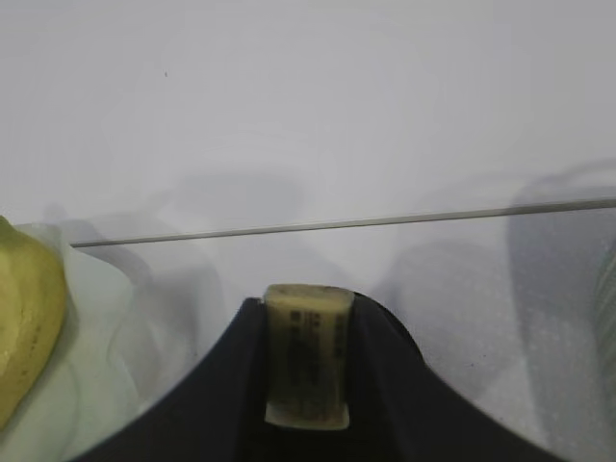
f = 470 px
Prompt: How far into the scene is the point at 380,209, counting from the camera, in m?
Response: Approximately 0.326 m.

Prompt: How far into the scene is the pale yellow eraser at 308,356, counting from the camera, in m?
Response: Approximately 0.107 m.

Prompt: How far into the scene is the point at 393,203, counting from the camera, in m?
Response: Approximately 0.326 m.

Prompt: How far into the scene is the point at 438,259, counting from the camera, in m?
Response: Approximately 0.301 m.

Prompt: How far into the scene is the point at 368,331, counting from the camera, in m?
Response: Approximately 0.096 m.

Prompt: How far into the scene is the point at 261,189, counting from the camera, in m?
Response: Approximately 0.352 m.

